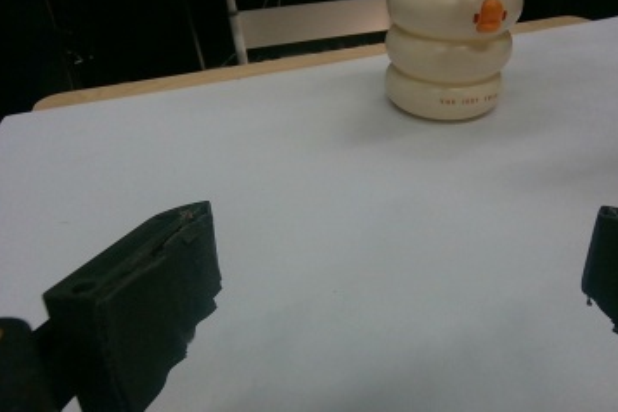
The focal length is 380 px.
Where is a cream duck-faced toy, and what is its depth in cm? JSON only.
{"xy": [447, 38], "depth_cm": 27.0}
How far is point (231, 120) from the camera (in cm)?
32.0
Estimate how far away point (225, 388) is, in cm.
14.9
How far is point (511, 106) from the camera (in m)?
0.338
